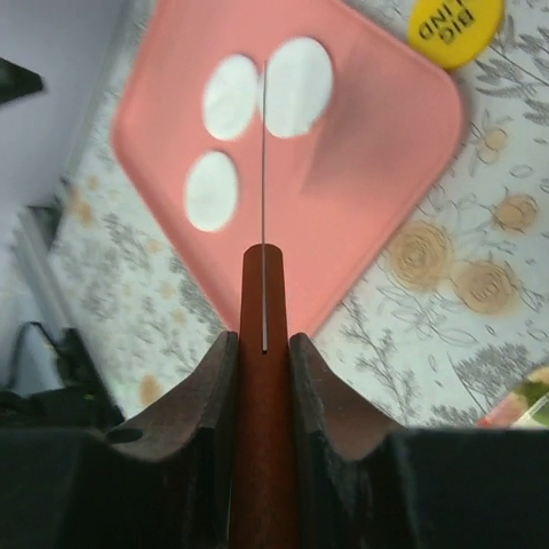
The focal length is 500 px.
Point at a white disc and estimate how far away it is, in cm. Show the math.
Position in the image: (211, 180)
Endpoints: (211, 151), (211, 231)
Apparent size = 231 - 151 = 80 px
True size ≈ 6.3 cm
Depth = focal length × true size / apparent size = 500 × 6.3 / 80 = 39.4 cm
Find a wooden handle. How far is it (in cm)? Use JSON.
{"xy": [264, 502], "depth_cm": 9.5}
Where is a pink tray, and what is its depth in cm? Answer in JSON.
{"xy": [352, 174], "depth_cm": 29.9}
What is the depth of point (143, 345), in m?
0.479
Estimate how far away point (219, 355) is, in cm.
11.8
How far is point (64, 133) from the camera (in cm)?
63.8
